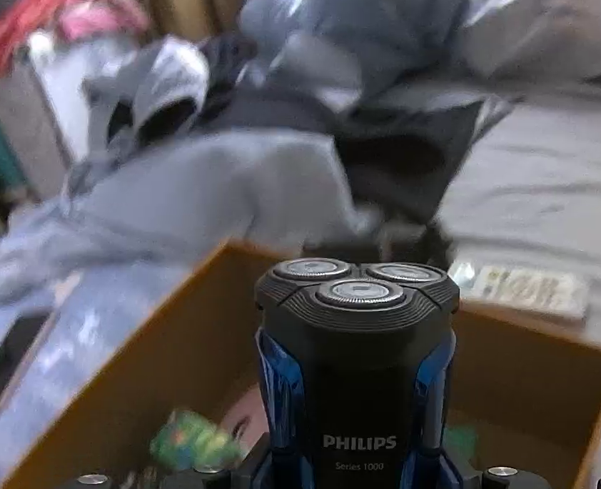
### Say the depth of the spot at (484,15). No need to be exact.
779 mm

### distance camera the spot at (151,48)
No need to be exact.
705 mm

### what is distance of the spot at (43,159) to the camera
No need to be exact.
1296 mm

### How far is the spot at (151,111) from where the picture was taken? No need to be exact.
659 mm

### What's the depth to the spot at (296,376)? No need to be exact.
100 mm

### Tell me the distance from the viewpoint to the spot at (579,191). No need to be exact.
543 mm

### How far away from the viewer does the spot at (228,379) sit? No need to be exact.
425 mm

